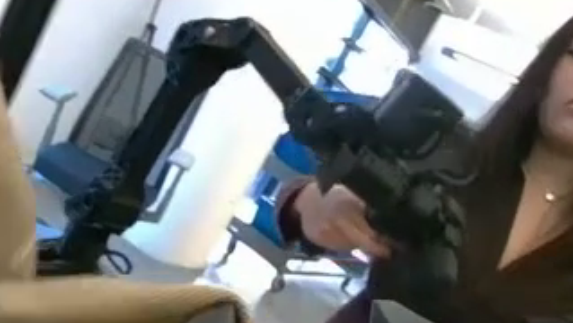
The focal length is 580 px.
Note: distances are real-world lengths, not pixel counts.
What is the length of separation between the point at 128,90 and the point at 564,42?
2284mm

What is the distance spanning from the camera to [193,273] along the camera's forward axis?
3524 millimetres

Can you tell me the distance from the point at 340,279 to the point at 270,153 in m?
1.316

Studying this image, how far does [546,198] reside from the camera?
734 millimetres

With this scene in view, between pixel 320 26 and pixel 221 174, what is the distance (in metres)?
1.139

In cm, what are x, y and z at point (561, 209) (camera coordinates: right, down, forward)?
(33.0, 5.9, 72.4)

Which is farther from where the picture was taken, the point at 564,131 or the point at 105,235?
the point at 105,235

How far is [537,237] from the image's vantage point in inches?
28.21

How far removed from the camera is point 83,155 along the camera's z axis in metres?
2.638

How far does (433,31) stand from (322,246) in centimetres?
511.1

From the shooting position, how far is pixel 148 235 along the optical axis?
3380mm

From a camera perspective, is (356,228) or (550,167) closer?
(356,228)

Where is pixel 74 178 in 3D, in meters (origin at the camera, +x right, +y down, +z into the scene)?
(-0.889, 0.072, 2.378)

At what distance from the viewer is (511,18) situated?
5.126m

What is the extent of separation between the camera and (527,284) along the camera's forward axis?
0.681m

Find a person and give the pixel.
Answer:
(525, 157)

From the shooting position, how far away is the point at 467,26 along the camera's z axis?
5.315 m

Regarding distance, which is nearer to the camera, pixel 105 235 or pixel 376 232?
pixel 376 232
